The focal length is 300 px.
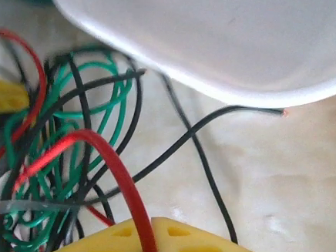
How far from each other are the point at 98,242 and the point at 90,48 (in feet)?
0.53

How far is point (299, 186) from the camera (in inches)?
6.49

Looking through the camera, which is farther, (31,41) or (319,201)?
(31,41)

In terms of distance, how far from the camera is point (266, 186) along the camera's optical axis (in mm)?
168

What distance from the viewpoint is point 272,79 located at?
0.576ft

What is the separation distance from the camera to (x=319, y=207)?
161 mm

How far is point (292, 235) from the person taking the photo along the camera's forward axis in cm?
16.2

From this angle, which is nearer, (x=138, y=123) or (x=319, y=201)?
(x=319, y=201)

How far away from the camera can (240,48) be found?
180mm

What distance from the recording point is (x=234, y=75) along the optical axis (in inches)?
7.13

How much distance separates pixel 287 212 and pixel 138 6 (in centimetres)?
15.4

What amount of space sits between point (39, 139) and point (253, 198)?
130mm

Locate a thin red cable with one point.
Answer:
(121, 169)

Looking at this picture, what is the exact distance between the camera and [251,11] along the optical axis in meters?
0.18

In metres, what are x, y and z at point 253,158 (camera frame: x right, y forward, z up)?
(0.047, 0.172, -0.018)

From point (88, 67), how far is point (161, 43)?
53mm

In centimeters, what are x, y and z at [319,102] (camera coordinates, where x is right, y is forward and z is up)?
(8.1, 16.9, 1.3)

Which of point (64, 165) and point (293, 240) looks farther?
point (64, 165)
